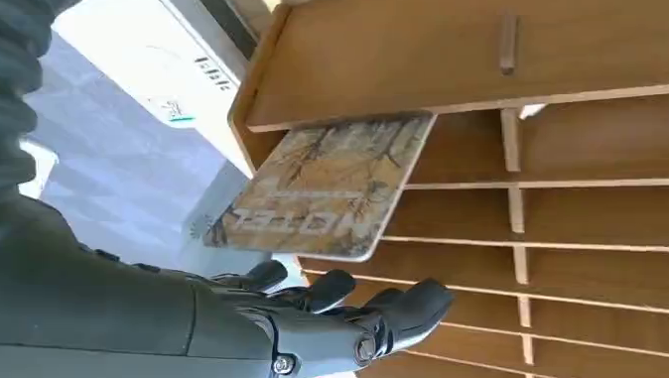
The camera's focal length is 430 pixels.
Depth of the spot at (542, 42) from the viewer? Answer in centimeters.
Its depth is about 13 centimeters.
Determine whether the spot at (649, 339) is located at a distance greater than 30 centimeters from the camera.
Nope
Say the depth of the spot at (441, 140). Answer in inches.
It's roughly 6 inches from the lens.
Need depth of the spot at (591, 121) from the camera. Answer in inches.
It's about 5 inches away.
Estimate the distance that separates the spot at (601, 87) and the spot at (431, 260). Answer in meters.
About 0.10 meters apart.
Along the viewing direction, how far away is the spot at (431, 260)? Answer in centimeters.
18 centimeters from the camera.
